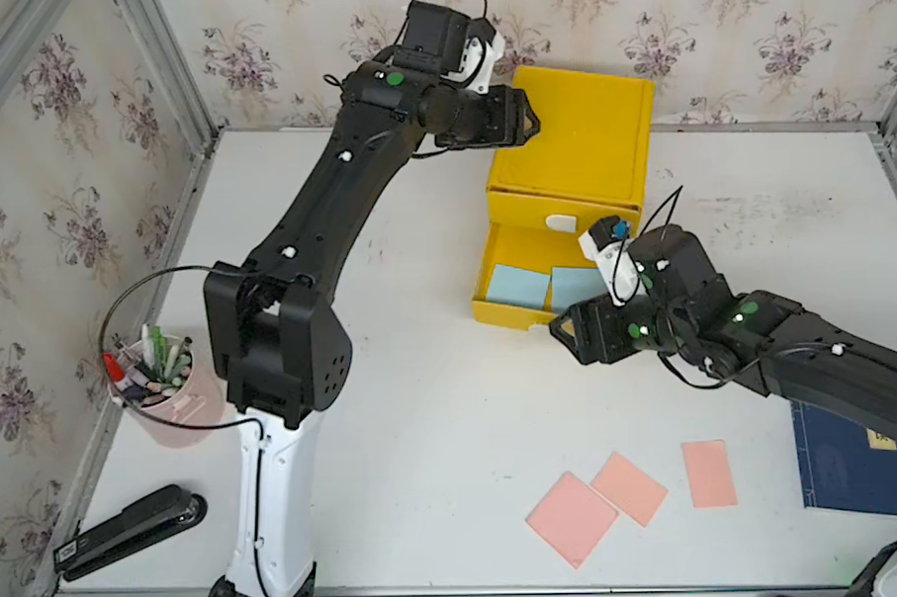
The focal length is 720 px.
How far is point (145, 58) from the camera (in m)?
1.096
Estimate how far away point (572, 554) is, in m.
0.810
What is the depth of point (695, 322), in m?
0.656
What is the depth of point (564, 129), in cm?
92.7
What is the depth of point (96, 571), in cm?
79.6
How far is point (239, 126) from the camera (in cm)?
125.5
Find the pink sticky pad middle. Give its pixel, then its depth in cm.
(623, 483), 86.6 cm
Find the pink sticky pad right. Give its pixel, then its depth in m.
(708, 469), 0.877 m
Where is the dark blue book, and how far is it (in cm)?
(842, 469), 86.0 cm
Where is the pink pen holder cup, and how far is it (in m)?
(130, 369), 0.835 m
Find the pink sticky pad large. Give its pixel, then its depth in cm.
(572, 516), 83.8 cm
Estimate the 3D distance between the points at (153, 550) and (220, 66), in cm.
71.3
